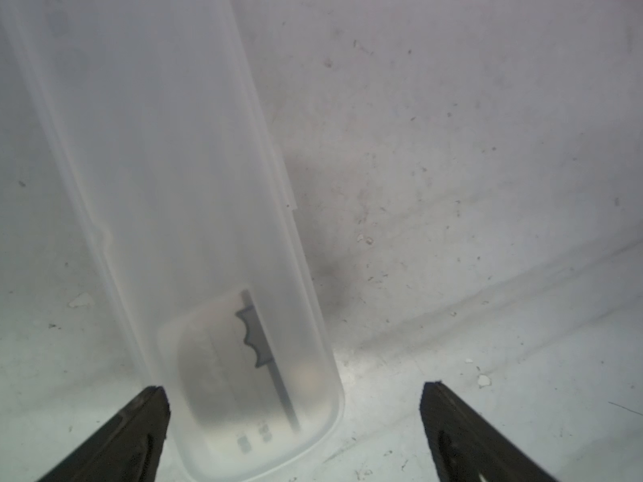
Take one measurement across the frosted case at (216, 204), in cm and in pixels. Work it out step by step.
Actual size ≈ 8.2 cm
Edge pixels: (92, 252), (288, 177)
Size in pixels = √((288 − 92)² + (252 − 177)²) = 210 px
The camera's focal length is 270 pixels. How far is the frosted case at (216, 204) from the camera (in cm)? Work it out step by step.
Depth = focal length × actual size ÷ size in pixels = 270 × 8.2 ÷ 210 = 10.5 cm
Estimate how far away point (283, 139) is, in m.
0.114
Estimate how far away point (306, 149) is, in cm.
11.6
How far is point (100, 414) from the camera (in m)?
0.110
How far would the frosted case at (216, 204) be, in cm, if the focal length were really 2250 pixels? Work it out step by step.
Depth = focal length × actual size ÷ size in pixels = 2250 × 8.2 ÷ 210 = 87.9 cm
